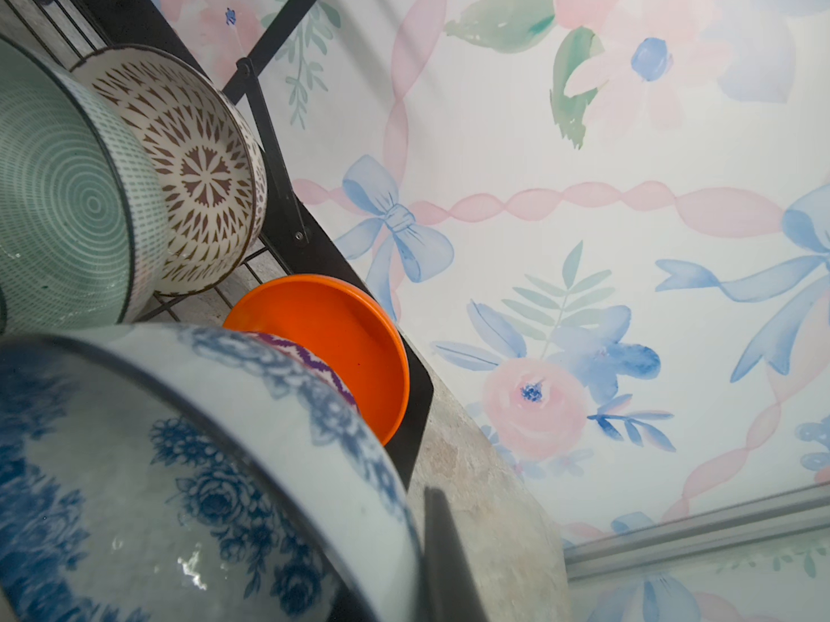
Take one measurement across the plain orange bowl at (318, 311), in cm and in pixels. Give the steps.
Actual span ≈ 9.9 cm
Edges: (261, 285), (408, 394)
Span in pixels = √((408 - 261)² + (394 - 285)²) = 183 px
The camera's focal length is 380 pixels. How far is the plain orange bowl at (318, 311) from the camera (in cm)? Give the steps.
Distance = focal length × actual span / span in pixels = 380 × 9.9 / 183 = 20.6 cm
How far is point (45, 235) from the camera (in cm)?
17.0
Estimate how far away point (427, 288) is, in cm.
43.4
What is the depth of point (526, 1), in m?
0.313
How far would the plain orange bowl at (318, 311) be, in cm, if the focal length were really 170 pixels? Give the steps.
Distance = focal length × actual span / span in pixels = 170 × 9.9 / 183 = 9.2 cm
